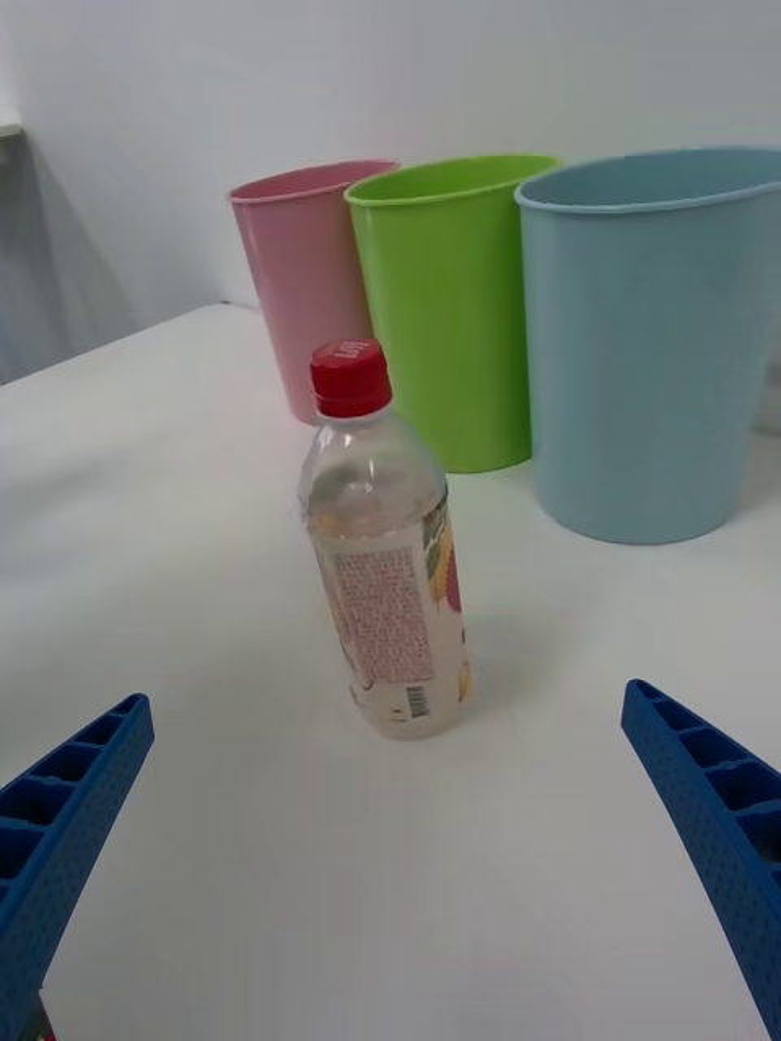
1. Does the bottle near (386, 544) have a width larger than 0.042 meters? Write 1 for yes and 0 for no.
1
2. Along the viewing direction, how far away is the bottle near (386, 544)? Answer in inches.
About 10.6 inches from the camera.
